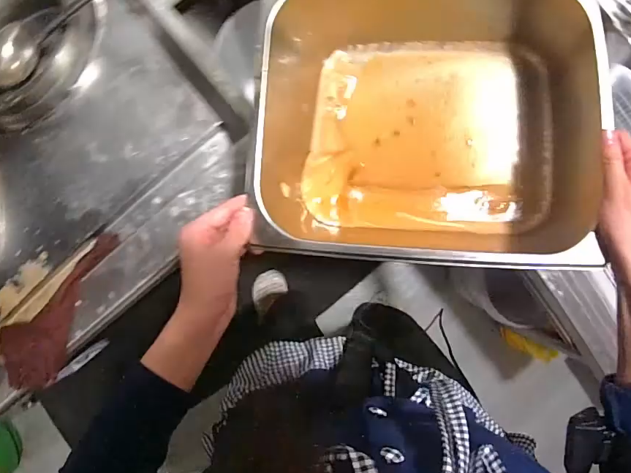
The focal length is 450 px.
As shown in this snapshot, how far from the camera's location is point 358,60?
50.4cm

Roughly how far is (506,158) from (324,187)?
210 millimetres

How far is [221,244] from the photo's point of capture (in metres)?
0.368

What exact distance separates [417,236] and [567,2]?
29.0cm

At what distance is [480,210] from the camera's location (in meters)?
0.477

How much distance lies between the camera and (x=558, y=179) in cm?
44.4

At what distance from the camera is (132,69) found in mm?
680

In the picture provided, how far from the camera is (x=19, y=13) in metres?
0.629

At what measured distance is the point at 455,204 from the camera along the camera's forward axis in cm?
48.4

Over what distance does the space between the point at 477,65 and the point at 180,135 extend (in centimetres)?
45.0

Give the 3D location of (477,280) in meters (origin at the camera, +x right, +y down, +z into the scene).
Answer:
(0.416, 0.120, 1.103)

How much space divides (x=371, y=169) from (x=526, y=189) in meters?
0.181

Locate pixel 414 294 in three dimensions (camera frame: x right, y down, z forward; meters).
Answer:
(0.307, 0.184, 1.373)

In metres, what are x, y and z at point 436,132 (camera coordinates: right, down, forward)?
(0.139, -0.116, 0.492)

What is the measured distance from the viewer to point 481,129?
1.574 feet

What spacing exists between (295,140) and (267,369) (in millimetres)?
261

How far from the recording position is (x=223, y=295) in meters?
0.364

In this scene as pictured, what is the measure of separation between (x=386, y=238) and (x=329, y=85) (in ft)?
0.630
